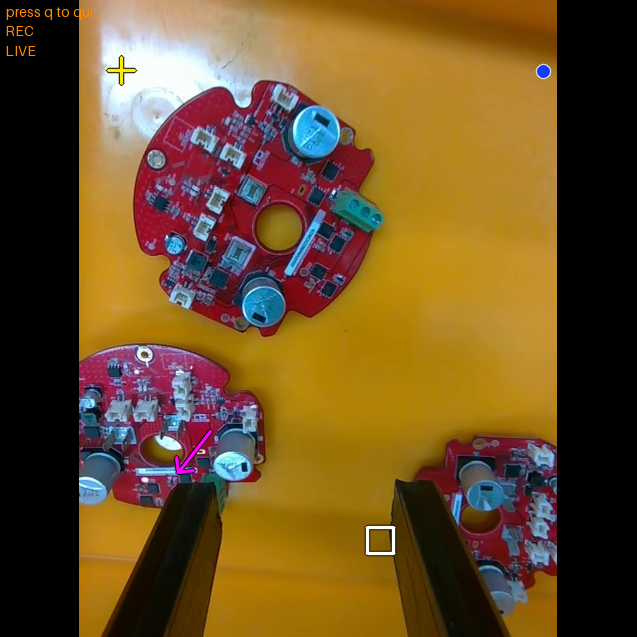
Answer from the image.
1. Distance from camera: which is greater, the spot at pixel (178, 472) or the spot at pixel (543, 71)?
The spot at pixel (178, 472)
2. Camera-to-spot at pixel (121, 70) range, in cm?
~14.3 cm
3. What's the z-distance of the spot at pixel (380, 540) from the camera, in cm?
~20.4 cm
